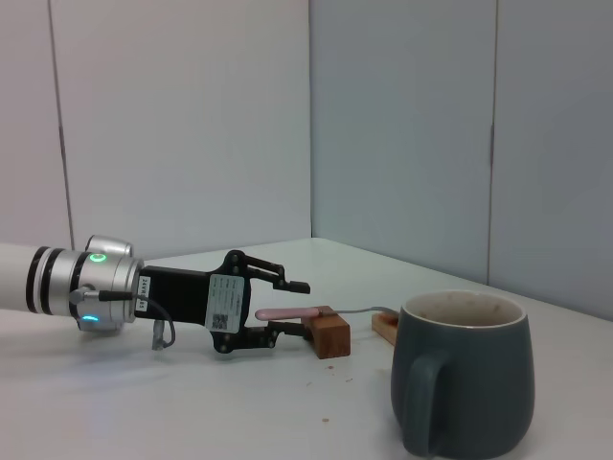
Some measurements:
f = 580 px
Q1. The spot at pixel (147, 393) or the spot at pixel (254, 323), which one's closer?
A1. The spot at pixel (147, 393)

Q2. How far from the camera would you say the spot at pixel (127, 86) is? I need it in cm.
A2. 87 centimeters

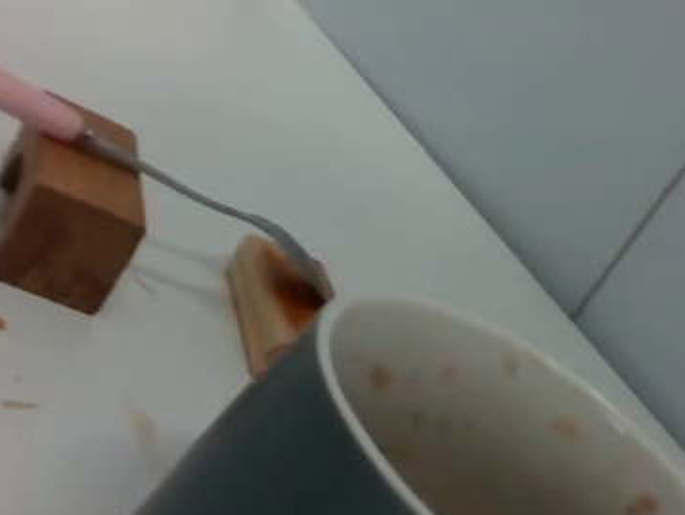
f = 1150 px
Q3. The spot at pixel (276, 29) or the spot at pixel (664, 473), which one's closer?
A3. The spot at pixel (664, 473)

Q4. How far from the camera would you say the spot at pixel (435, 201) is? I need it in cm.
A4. 58 centimeters

